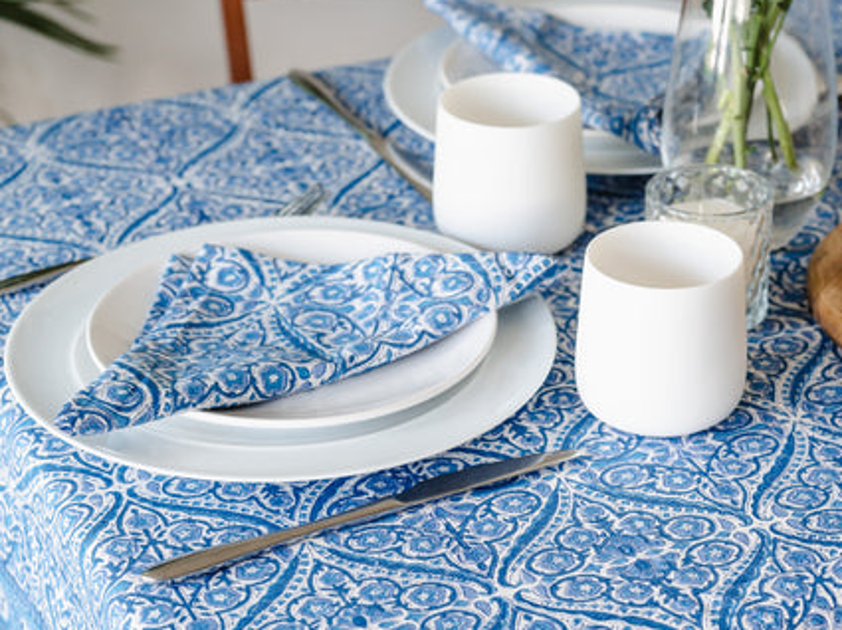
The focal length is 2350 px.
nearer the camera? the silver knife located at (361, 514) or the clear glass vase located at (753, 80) The silver knife.
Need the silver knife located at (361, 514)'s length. Approximately 21.5 cm.
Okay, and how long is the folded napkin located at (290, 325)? Approximately 27.1 cm.
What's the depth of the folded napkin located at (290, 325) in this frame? Approximately 122.9 cm.
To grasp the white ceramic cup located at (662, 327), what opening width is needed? Approximately 8.1 cm.
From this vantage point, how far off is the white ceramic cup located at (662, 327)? Approximately 112.3 cm.
